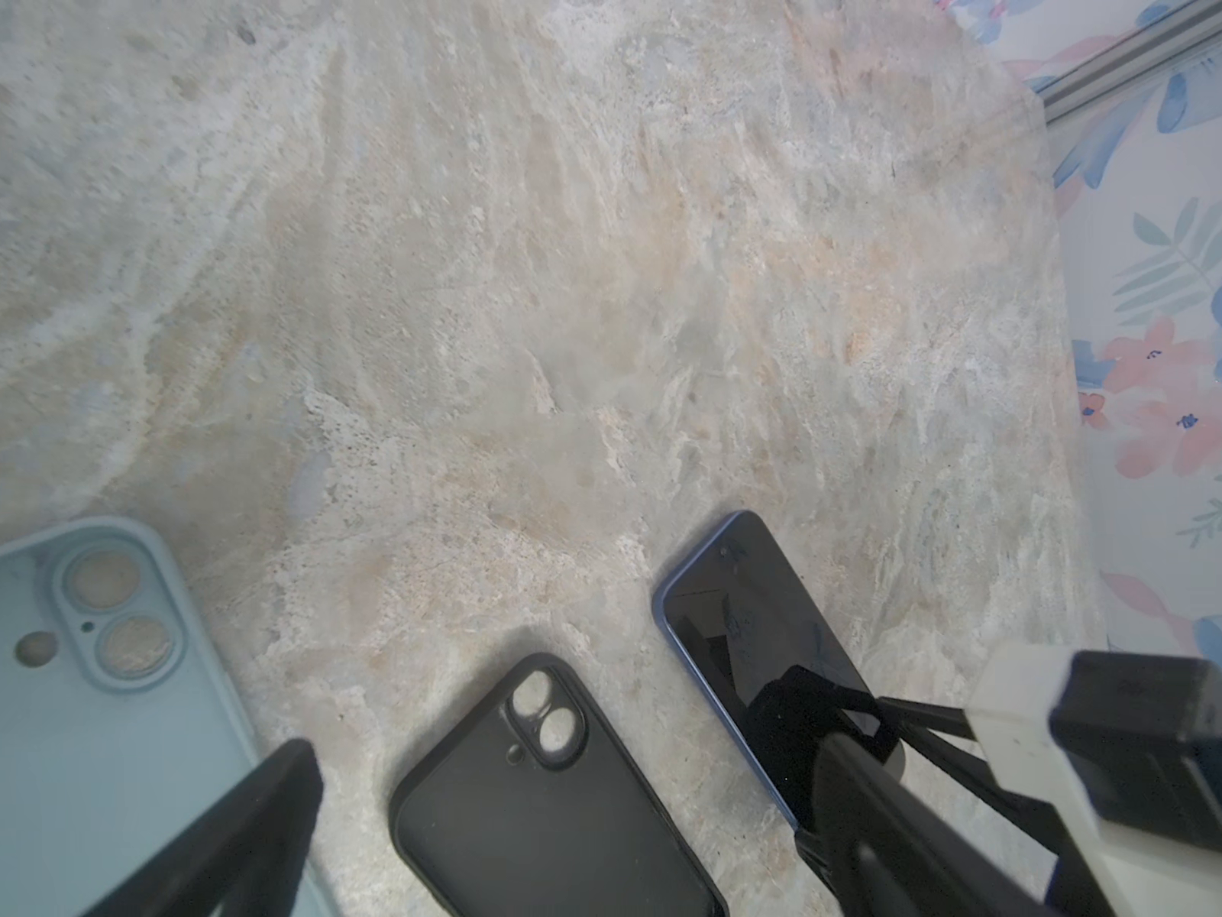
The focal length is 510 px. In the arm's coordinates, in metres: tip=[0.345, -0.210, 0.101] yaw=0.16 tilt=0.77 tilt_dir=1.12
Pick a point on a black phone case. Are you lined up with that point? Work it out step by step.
Black phone case: at (521, 838)
Going straight down, the gripper lands at: (430, 669)
Error right in the picture ≈ 0.035 m
Error up in the picture ≈ -0.058 m
Picture right, in the arm's axes = (cos(yaw), sin(yaw)) = (cos(0.16), sin(0.16)) = (0.987, 0.159)
Picture up, in the arm's axes = (-sin(yaw), cos(yaw)) = (-0.159, 0.987)
Move = error right × picture right + error up × picture up = 0.035 × (0.987, 0.159) + (-0.058) × (-0.159, 0.987) = (0.044, -0.052) m
Goal = tip + move = (0.345, -0.210) + (0.044, -0.052) = (0.389, -0.262) m
Distance to move = √(0.044² + (-0.052)²) = 0.068 m
Lined up (within 0.02 m)? 0.068 ≥ 0.02, so no
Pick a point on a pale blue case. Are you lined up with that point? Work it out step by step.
Pale blue case: at (27, 778)
Going straight down, the gripper lands at: (430, 669)
Error right in the picture ≈ -0.096 m
Error up in the picture ≈ -0.013 m
Picture right, in the arm's axes = (cos(yaw), sin(yaw)) = (cos(0.16), sin(0.16)) = (0.987, 0.159)
Picture up, in the arm's axes = (-sin(yaw), cos(yaw)) = (-0.159, 0.987)
Move = error right × picture right + error up × picture up = -0.096 × (0.987, 0.159) + (-0.013) × (-0.159, 0.987) = (-0.093, -0.028) m
Goal = tip + move = (0.345, -0.210) + (-0.093, -0.028) = (0.252, -0.238) m
Distance to move = √((-0.093)² + (-0.028)²) = 0.097 m
Lined up (within 0.02 m)? 0.097 ≥ 0.02, so no
